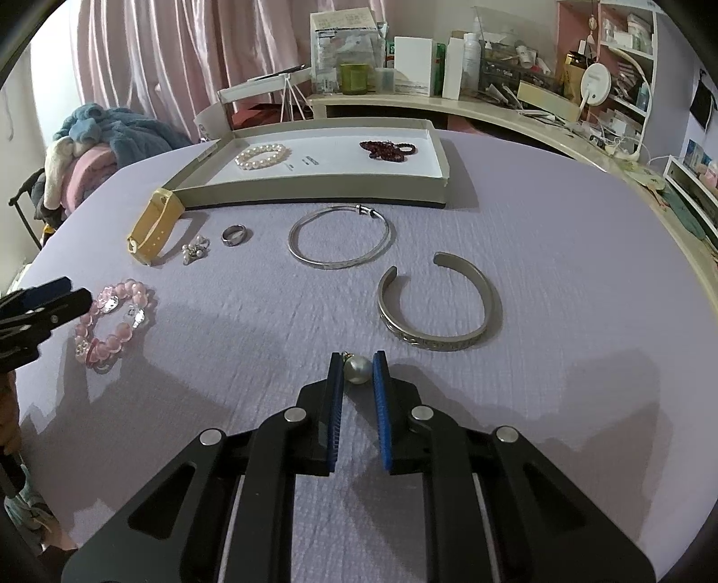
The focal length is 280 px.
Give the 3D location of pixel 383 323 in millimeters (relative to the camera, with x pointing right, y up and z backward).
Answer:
(14, -17, -150)

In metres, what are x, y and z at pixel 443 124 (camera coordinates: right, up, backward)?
(0.241, 0.474, -0.659)

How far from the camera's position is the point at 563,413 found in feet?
0.345

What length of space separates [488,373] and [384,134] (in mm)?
332

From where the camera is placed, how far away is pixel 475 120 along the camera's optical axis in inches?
22.93

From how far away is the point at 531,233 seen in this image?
7.72 inches

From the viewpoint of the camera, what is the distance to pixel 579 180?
277 mm

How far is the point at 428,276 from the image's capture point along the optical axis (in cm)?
17.1

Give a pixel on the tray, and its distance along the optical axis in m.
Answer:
[314, 190], 0.220 m

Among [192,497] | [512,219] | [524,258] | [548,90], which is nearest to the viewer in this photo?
[192,497]

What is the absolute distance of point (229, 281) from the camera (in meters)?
0.177

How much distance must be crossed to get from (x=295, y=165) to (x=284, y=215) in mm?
102

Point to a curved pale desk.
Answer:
[493,111]

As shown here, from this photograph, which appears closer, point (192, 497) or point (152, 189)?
point (192, 497)

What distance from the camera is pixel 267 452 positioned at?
6.0cm

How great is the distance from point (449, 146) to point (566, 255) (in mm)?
219

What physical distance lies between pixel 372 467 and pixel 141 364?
0.502 ft

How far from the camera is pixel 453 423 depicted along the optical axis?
0.235 feet

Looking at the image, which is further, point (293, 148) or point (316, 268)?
point (293, 148)

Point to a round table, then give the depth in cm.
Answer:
(561, 232), 19.8 cm

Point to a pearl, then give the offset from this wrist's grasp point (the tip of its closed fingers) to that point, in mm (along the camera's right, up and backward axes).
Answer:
(358, 369), offset (-1, 0, 5)
